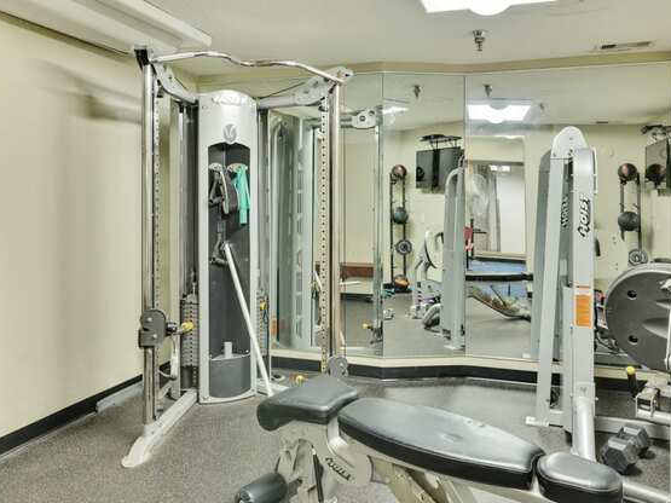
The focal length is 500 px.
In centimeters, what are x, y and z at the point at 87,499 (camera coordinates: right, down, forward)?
(-109, 109, 223)

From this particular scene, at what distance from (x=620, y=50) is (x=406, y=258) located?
2159 mm

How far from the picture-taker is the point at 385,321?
411 centimetres

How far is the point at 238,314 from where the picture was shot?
344cm

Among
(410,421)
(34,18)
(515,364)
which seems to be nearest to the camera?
(410,421)

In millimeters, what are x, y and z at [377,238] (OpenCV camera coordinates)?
(338, -101, 4006)

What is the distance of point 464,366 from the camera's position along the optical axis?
13.1ft

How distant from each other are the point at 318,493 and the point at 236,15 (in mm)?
2551

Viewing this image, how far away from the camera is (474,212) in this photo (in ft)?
13.6

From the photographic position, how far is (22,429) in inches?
107

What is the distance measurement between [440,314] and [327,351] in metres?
1.78

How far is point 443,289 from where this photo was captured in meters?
4.34

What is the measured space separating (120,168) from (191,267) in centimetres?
83

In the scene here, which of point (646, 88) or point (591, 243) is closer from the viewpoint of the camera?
point (591, 243)

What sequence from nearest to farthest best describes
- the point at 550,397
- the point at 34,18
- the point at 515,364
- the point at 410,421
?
the point at 410,421 < the point at 34,18 < the point at 550,397 < the point at 515,364

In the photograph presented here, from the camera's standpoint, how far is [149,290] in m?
2.66

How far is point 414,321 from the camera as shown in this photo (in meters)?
4.41

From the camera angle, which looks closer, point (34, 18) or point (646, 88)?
point (34, 18)

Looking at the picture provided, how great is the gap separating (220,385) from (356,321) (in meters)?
1.23

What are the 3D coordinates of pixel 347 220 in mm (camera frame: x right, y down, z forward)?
(99, -248, 4054)

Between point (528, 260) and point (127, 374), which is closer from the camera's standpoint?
point (127, 374)

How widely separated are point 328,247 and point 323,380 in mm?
1065

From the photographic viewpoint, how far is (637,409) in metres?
2.40
